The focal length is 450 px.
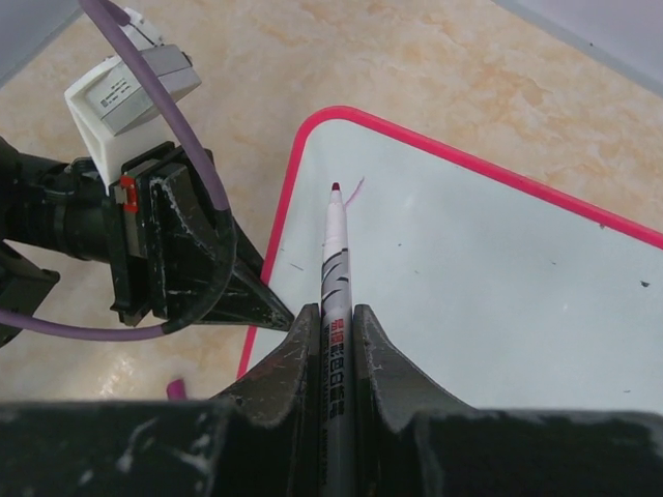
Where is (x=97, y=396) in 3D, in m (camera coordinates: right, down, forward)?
(-0.204, 0.129, 0.399)

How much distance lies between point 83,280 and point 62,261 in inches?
1.13

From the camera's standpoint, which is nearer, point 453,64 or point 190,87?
point 190,87

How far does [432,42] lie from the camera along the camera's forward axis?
1.611 ft

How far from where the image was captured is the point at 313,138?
23.1 centimetres

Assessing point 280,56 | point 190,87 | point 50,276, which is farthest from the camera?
point 280,56

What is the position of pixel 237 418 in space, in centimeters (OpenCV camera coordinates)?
(-0.7, 1.3, 3.4)

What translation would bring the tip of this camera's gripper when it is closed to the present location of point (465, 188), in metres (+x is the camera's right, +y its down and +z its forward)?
(0.062, -0.051, 0.067)

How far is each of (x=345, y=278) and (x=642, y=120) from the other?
1.563 feet

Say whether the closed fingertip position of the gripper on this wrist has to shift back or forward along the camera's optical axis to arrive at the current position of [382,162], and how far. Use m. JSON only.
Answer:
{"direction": "forward", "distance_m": 0.075}

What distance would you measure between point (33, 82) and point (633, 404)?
60.7 cm

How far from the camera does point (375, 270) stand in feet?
0.84

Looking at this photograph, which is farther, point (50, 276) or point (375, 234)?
point (50, 276)

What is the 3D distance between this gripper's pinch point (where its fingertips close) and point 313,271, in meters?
0.12

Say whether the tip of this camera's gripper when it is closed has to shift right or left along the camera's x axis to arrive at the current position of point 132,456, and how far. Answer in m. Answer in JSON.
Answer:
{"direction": "left", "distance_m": 0.018}

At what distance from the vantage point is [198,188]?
0.27m

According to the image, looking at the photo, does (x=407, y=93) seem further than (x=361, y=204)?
Yes

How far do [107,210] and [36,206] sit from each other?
0.06 m

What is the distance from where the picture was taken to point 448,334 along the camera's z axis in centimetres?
25.8

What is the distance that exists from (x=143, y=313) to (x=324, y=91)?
1.009ft

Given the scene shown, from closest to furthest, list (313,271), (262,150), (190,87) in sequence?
(190,87) < (313,271) < (262,150)

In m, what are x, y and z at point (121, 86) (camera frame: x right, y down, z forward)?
(-0.099, -0.076, 0.215)

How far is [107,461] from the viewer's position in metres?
0.03

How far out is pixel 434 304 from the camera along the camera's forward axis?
25.2cm

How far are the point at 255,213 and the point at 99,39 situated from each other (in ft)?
0.89

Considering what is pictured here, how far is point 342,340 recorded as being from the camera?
112mm

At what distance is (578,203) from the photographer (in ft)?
0.66
